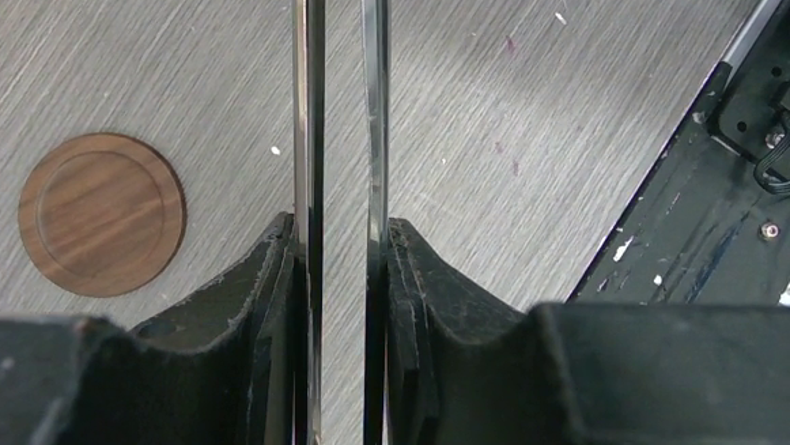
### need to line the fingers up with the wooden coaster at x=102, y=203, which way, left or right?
Should be left.

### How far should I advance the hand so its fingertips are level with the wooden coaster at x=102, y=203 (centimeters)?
About 8.8 cm along the axis.

